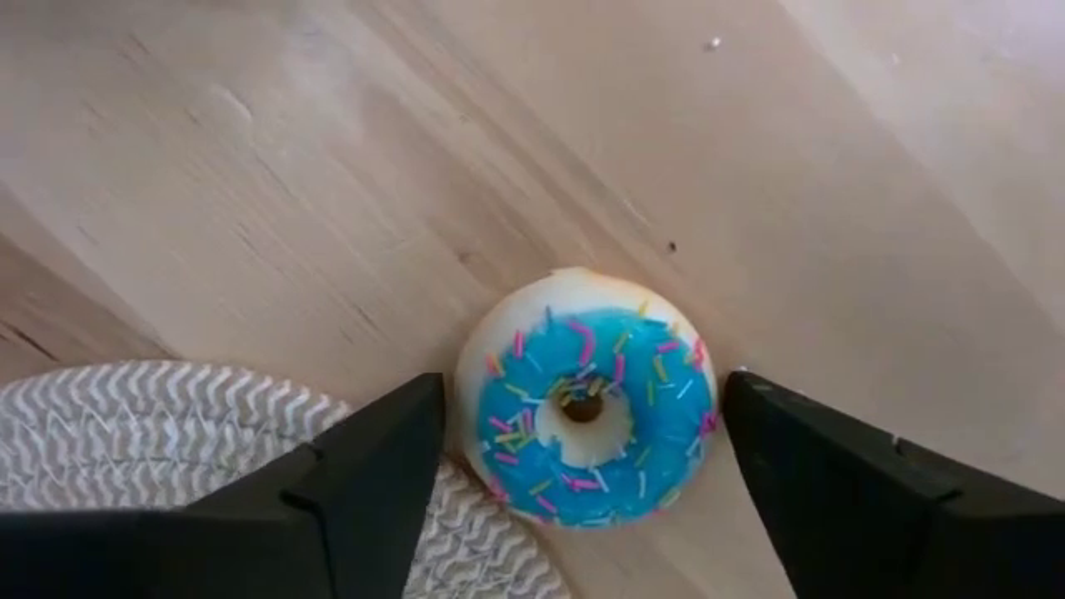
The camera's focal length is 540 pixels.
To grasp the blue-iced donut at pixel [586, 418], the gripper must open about 0.05 metres.
